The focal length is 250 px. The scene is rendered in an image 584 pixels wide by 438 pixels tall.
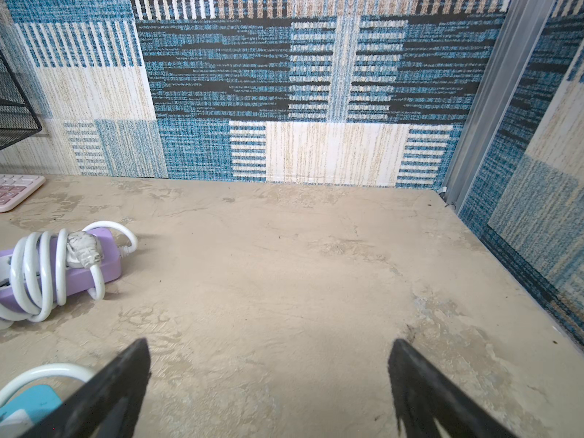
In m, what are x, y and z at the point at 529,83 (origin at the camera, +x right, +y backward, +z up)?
(0.322, -0.366, 0.173)

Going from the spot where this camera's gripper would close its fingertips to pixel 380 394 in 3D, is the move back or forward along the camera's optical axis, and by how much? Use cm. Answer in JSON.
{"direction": "forward", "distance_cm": 10.6}

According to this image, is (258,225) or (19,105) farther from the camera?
(19,105)

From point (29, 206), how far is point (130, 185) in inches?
6.23

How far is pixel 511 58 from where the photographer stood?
373mm

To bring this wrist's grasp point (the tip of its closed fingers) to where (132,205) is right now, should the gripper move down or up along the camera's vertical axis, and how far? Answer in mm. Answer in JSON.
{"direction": "up", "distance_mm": 71}

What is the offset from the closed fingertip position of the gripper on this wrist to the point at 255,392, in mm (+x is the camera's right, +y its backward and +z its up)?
(-22, -99, -78)

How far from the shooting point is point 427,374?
81mm

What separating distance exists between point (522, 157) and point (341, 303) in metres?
0.331

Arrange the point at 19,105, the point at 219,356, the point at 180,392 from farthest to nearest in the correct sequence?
the point at 19,105, the point at 219,356, the point at 180,392

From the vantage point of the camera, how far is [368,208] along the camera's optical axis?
420 mm

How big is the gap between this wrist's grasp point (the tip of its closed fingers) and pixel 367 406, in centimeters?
14.4

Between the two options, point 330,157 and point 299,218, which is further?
point 330,157

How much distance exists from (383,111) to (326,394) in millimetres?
403

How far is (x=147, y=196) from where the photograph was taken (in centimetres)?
42.3

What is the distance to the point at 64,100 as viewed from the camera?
43.5 centimetres

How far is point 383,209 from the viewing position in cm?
41.9

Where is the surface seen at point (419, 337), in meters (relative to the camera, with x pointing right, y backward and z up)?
(0.118, -0.243, -0.103)

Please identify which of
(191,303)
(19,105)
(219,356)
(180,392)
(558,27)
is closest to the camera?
(180,392)

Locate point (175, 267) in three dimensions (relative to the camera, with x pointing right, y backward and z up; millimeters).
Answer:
(-145, -291, -56)

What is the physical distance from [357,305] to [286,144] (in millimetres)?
306

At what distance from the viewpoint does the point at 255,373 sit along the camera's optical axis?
205 millimetres

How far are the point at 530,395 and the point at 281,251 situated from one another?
0.812ft

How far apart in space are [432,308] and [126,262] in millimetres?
356

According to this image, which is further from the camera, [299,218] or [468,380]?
[299,218]

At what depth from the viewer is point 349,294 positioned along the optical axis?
0.276m

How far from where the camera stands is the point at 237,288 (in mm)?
273
